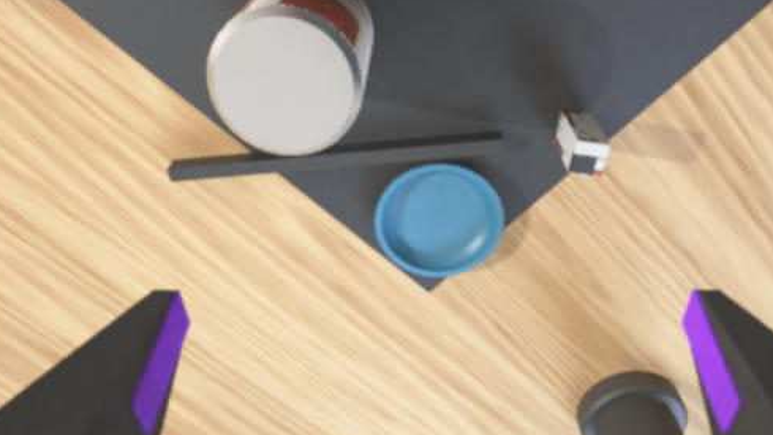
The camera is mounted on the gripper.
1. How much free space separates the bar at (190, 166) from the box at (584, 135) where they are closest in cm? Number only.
3.6
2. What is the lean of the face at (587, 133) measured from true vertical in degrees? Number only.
0
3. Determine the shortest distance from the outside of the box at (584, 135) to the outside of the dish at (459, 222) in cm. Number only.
5.0
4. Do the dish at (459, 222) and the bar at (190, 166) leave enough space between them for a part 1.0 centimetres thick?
No
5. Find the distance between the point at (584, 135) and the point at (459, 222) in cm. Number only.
11.6
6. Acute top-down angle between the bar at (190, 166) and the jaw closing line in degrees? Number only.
5
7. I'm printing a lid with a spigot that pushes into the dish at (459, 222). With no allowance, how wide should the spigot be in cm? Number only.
8.1
